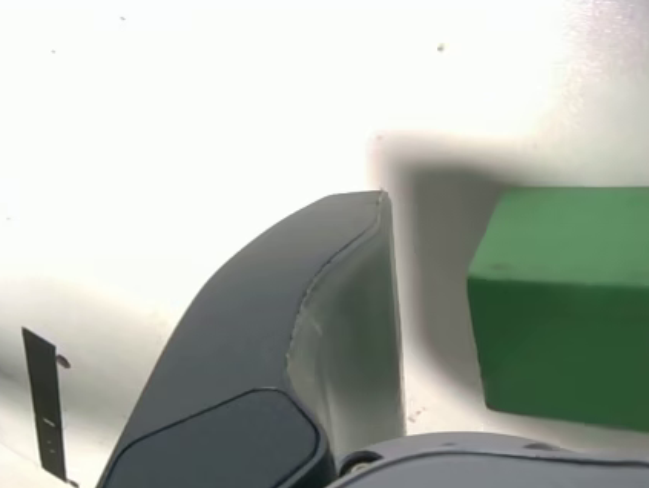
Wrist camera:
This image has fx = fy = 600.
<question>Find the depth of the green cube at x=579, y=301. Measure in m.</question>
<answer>roughly 0.113 m</answer>
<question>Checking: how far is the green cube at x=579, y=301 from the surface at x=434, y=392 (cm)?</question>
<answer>roughly 10.1 cm</answer>
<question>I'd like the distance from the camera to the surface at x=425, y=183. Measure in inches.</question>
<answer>roughly 6.4 in</answer>
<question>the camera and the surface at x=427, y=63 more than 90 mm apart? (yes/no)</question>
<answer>yes</answer>
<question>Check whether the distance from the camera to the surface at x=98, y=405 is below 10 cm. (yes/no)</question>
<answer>no</answer>
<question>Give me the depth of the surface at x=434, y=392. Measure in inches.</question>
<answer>roughly 8.1 in</answer>
